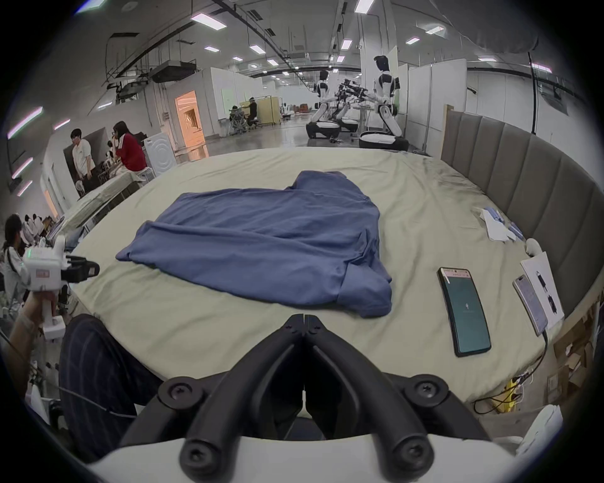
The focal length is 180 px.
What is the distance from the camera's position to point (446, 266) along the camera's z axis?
269mm

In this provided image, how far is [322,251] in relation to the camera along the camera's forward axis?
0.298m

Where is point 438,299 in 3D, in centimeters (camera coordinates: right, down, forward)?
(21.9, 9.3, 22.5)

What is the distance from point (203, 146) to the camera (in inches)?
200.51

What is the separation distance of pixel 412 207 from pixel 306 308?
1.281ft

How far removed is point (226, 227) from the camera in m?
0.388

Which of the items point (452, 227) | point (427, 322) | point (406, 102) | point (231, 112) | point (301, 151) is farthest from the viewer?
point (231, 112)

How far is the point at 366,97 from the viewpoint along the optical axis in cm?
179.6

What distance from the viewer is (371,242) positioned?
11.51 inches

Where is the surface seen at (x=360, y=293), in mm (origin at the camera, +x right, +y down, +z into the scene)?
(79, 69, 226)

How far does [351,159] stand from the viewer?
74.2cm

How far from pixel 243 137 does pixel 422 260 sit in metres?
6.297

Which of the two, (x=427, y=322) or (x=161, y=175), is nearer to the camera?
(x=427, y=322)

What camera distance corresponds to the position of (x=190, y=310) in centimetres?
23.7

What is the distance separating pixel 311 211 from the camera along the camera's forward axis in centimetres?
40.7

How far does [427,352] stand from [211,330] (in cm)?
30.0

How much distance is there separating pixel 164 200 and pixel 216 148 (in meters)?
4.719

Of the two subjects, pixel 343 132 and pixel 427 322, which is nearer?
pixel 427 322

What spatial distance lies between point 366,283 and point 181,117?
29.885 feet

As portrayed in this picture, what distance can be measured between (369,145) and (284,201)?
2312mm

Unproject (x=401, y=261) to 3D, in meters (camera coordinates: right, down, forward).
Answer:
(0.181, 0.035, 0.291)

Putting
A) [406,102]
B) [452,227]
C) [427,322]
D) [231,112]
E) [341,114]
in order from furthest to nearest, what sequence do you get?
1. [231,112]
2. [341,114]
3. [406,102]
4. [452,227]
5. [427,322]
